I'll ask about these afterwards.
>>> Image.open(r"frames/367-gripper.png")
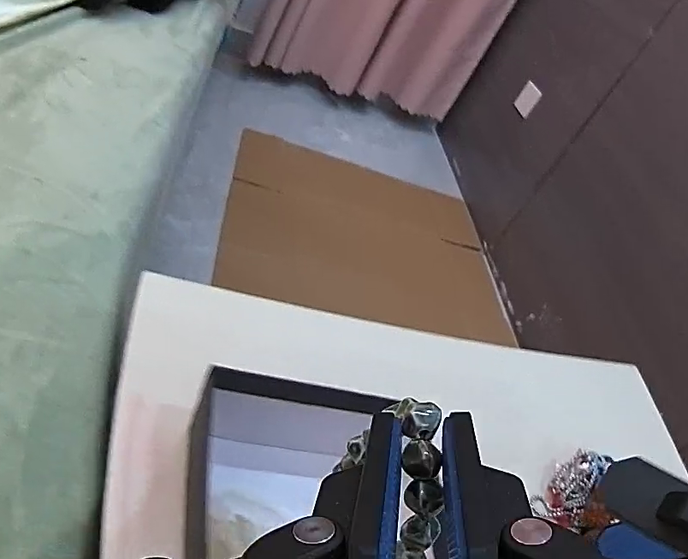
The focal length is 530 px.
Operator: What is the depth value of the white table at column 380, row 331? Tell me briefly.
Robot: It's 36 centimetres away.
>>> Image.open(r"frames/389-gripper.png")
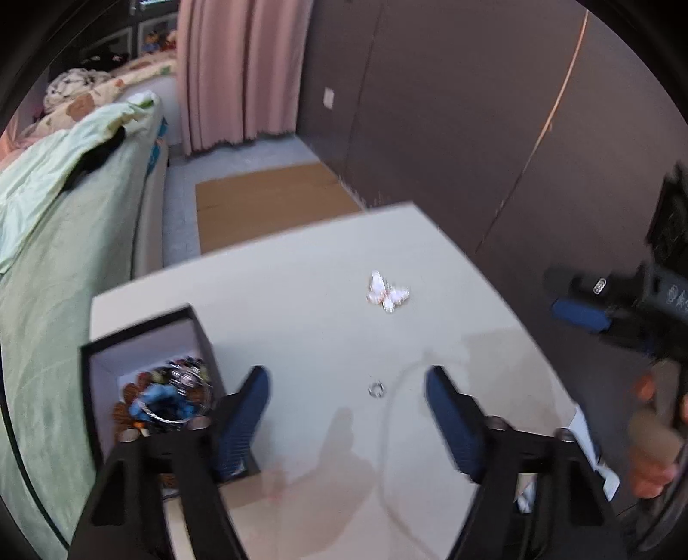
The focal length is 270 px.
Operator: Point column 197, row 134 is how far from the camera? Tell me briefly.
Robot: Looks like 109 centimetres.
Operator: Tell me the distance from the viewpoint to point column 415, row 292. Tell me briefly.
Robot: Close to 27 centimetres.
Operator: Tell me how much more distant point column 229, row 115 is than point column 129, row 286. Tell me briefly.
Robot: That's about 88 centimetres.
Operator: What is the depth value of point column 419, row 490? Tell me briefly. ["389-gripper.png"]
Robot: 16 centimetres from the camera.
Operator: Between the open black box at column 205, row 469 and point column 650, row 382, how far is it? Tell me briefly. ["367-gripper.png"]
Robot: Looks like 84 centimetres.
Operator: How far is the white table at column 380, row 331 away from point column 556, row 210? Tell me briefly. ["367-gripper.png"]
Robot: ~93 centimetres
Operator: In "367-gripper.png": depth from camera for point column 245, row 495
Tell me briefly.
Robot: Looks like 24 centimetres.
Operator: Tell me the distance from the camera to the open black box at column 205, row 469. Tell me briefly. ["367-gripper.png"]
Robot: It's 19 centimetres away.
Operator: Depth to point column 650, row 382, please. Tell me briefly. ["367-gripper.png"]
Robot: It's 79 centimetres away.
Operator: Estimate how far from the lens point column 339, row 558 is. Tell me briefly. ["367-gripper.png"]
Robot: Roughly 7 centimetres from the viewpoint.
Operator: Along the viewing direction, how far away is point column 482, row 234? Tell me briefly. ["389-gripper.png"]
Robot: 63 centimetres or so.
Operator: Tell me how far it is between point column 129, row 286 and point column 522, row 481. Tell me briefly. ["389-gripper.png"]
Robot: Approximately 44 centimetres.
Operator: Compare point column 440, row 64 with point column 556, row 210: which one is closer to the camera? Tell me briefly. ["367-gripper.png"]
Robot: Point column 556, row 210 sits closer.
